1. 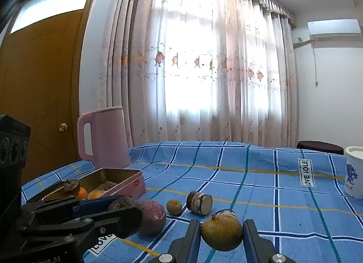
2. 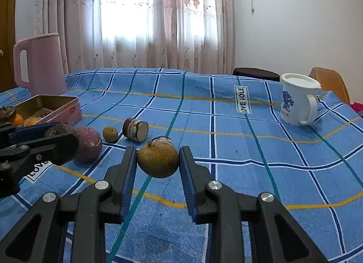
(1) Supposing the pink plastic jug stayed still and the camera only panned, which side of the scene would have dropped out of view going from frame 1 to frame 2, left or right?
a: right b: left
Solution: b
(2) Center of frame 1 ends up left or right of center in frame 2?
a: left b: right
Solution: a
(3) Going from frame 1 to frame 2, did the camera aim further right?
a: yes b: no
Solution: a
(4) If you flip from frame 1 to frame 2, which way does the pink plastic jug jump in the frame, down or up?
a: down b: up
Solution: b
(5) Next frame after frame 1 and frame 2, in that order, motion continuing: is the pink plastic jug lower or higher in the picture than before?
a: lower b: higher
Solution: b
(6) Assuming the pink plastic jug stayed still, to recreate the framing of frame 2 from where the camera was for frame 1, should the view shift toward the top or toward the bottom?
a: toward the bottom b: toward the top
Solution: a
